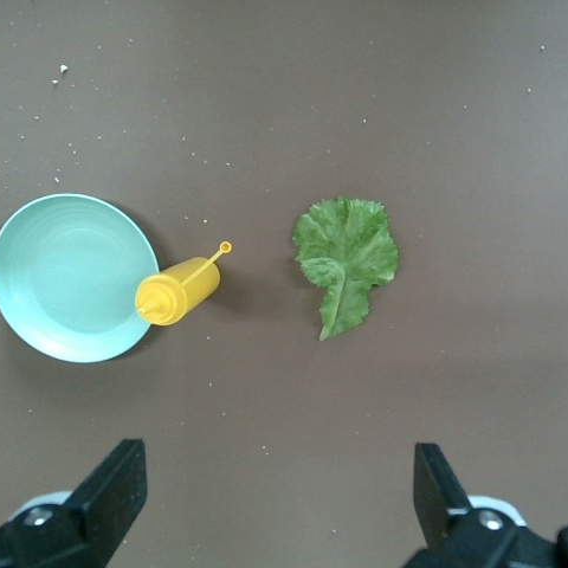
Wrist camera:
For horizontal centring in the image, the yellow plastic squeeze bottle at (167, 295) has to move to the right.
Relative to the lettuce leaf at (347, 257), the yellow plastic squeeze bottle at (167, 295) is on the left in the image.
